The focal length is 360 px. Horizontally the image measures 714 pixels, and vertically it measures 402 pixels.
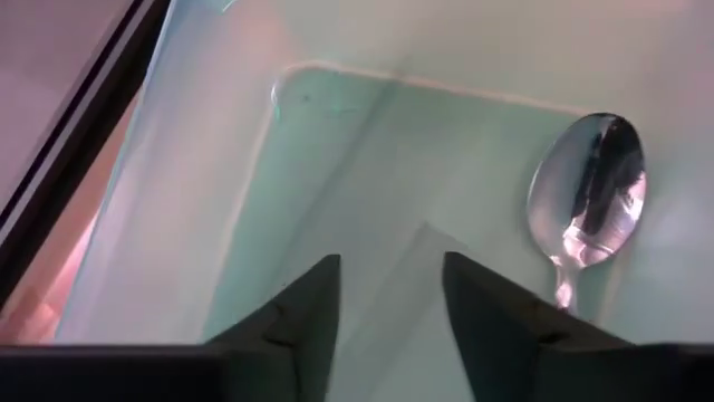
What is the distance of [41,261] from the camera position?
21.6 centimetres

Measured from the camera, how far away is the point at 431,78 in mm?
171

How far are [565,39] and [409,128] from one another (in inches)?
3.06

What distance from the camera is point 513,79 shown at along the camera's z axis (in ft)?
0.528

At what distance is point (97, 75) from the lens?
0.208m

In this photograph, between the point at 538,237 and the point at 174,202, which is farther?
the point at 174,202

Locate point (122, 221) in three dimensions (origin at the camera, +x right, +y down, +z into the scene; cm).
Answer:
(-13.5, 1.0, 20.4)

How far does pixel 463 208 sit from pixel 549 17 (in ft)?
0.311

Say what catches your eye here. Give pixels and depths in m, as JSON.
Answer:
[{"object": "spoon", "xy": [588, 203], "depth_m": 0.136}]

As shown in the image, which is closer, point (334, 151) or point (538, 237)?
point (538, 237)

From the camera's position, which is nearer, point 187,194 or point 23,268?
point 187,194

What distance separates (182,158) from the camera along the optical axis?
0.200 m

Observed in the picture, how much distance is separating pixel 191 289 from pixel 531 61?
198 mm

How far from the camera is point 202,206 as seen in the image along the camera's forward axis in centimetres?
19.2

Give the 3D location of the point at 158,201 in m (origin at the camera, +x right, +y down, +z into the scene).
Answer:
(-0.112, -0.002, 0.199)

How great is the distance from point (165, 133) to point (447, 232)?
0.542 ft

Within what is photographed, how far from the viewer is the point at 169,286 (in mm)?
190

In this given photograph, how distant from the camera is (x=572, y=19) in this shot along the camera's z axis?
0.159 metres
